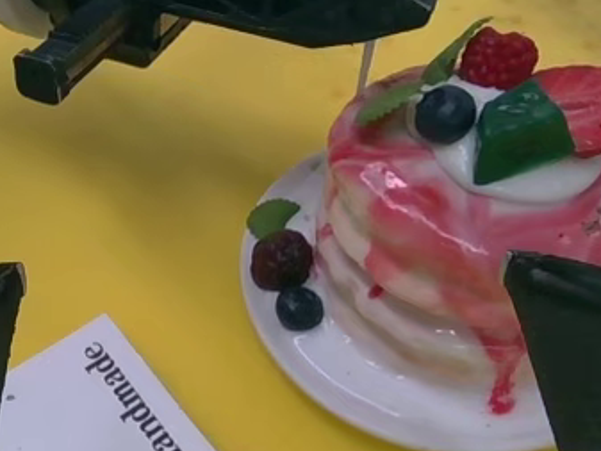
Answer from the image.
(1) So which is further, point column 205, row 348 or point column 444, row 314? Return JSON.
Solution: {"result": "point column 205, row 348"}
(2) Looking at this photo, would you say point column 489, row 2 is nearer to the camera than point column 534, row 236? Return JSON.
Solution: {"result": false}
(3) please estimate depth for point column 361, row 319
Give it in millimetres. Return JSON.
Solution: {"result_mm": 204}
